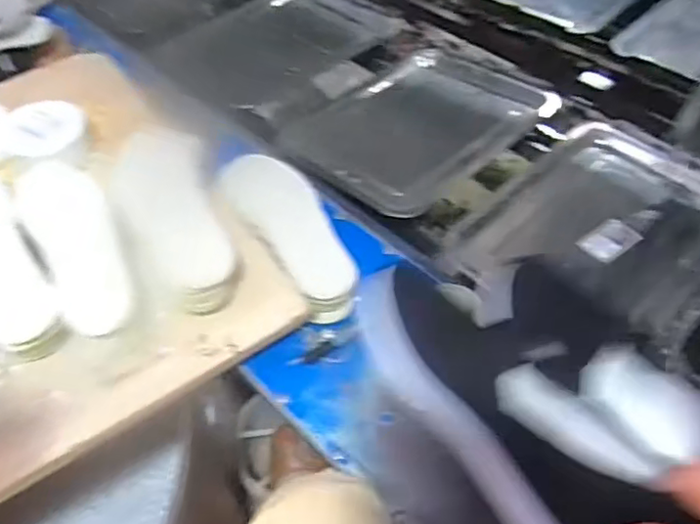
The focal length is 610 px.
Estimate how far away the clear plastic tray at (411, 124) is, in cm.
91.4
